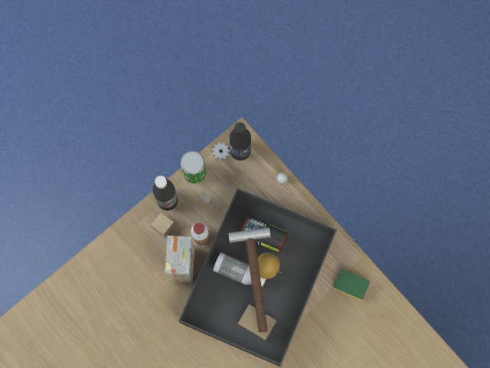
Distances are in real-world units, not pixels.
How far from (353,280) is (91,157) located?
1446 mm

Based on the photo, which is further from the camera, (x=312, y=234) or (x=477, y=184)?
(x=477, y=184)

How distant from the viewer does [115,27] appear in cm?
384.0

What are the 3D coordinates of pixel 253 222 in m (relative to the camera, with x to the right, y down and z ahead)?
(0.024, 0.107, 2.640)

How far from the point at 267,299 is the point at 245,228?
209mm

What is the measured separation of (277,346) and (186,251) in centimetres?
37.7

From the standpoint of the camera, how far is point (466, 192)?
12.078 ft

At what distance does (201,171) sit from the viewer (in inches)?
103.78

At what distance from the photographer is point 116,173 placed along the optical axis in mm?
3700

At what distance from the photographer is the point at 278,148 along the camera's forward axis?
372.3 cm

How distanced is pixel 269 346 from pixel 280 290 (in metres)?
0.160

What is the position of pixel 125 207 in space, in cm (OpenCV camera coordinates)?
(-45.8, 9.0, 366.9)

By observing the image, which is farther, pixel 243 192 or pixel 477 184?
pixel 477 184

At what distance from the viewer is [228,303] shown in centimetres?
265.2

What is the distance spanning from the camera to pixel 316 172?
370.0 cm

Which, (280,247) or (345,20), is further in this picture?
(345,20)

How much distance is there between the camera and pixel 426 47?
3.818 metres
